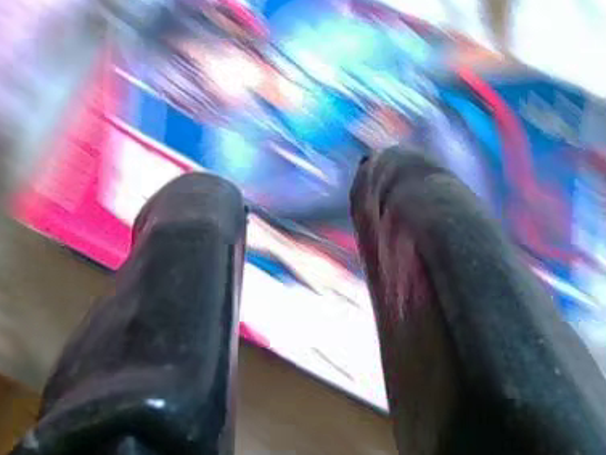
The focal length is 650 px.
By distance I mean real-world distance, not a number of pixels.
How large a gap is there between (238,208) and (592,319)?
22.6 cm

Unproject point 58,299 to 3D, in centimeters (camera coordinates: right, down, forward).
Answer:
(-11.1, 3.3, 28.4)

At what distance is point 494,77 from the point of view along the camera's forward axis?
0.284 meters

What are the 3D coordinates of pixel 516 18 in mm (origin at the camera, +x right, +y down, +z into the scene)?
(96, -94, 294)

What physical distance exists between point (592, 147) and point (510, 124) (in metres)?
0.037

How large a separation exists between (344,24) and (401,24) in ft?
0.082

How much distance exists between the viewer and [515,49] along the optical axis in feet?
0.949

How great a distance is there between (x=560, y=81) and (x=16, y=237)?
9.78 inches

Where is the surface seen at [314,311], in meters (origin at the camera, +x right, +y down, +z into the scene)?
(0.004, 0.034, 0.258)

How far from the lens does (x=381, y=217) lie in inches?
3.33

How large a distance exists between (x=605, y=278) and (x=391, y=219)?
0.224 meters

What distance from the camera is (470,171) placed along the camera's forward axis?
271 millimetres

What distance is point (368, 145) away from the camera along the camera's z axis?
0.275 m

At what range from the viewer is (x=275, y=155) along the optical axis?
0.273 m

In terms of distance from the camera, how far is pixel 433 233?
70mm

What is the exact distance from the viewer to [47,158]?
271mm

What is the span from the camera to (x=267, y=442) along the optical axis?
0.275 metres

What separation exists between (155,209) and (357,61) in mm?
220
